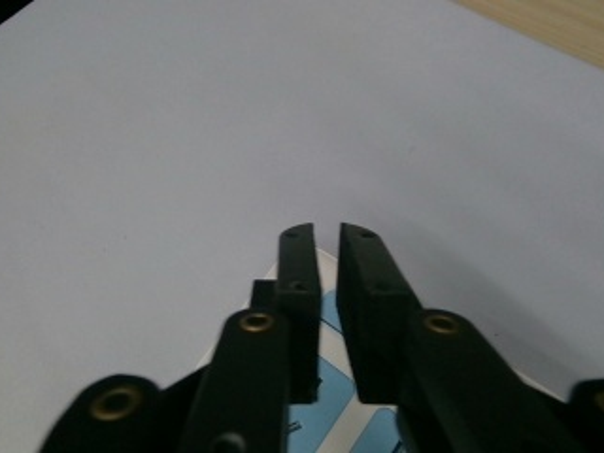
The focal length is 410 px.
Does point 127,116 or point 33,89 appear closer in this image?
point 127,116

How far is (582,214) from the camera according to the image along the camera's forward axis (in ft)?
0.547

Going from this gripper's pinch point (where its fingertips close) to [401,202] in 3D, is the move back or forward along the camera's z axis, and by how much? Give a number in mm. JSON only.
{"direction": "forward", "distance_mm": 73}

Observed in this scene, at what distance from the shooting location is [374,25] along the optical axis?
0.232 meters

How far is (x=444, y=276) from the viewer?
16.8 cm

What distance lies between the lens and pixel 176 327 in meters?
0.183

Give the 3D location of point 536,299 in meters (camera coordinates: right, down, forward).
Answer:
(0.088, 0.027, 0.158)

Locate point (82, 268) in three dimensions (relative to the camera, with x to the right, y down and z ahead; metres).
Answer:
(-0.114, 0.022, 0.207)

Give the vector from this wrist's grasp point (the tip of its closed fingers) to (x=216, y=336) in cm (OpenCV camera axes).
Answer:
(-4.1, 4.2, 6.4)

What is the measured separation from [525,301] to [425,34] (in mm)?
146

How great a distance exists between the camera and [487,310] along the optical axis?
6.30 inches

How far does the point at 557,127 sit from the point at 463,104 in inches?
1.61

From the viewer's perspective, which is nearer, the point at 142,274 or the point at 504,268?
the point at 504,268

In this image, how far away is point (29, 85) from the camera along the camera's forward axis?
28.1 centimetres

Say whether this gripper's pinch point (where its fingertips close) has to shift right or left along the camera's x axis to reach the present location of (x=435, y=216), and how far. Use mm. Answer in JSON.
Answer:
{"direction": "right", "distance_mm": 53}

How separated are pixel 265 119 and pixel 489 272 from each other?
134 mm

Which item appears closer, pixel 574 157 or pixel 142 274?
pixel 574 157

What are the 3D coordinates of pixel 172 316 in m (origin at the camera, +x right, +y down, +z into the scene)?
(-0.059, 0.041, 0.186)

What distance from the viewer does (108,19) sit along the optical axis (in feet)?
0.959

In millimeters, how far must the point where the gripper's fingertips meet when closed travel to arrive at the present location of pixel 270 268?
76

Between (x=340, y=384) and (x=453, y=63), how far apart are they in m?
0.167

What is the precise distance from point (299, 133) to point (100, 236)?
11.8cm

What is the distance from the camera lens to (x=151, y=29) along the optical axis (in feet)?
0.906

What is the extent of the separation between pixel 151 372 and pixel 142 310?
0.030 meters

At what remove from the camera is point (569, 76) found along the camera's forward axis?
0.633 ft

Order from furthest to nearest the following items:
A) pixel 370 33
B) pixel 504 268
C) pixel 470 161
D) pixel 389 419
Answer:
1. pixel 370 33
2. pixel 470 161
3. pixel 504 268
4. pixel 389 419

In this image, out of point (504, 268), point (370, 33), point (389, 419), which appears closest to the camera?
point (389, 419)
